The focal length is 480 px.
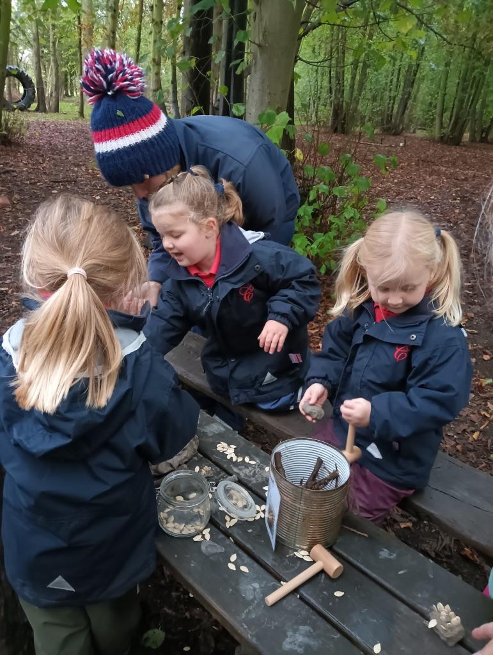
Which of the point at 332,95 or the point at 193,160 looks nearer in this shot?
the point at 193,160

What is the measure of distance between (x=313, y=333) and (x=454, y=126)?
16.8 m

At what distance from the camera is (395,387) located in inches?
79.7

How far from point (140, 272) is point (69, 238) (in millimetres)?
270

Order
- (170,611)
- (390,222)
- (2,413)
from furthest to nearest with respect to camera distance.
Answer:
1. (170,611)
2. (390,222)
3. (2,413)

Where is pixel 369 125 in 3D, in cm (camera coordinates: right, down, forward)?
(109, -180, 430)

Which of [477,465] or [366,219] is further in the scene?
[366,219]

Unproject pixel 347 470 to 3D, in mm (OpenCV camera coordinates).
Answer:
(330, 467, 1576)

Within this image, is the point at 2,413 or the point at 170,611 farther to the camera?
the point at 170,611

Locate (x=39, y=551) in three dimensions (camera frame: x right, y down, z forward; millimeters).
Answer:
(-639, 691, 1485)

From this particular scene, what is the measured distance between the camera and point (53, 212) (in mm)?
1479

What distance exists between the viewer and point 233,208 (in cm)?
232

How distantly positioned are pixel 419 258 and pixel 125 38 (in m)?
23.3

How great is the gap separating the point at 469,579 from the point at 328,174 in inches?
119

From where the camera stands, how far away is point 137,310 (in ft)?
5.62

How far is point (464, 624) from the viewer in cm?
140

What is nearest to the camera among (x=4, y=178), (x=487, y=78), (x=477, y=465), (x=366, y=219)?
(x=477, y=465)

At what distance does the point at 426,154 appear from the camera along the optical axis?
1451 cm

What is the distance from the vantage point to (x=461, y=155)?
15.2 metres

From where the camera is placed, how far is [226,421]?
308 cm

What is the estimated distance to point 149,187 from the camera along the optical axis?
7.56 feet

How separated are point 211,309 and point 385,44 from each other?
158 inches

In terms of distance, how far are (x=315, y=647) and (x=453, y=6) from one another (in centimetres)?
499
